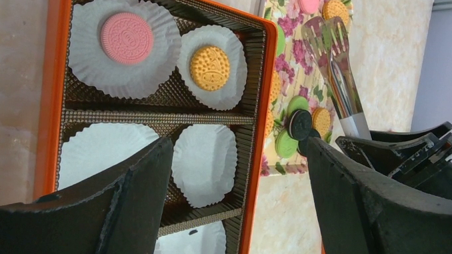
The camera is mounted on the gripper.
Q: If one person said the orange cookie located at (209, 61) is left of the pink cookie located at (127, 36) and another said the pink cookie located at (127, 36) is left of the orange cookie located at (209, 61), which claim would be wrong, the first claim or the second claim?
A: The first claim
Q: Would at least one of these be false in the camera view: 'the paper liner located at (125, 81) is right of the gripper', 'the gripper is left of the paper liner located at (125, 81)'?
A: Yes
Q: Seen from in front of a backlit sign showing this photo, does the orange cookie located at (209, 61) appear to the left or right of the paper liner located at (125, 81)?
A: Right
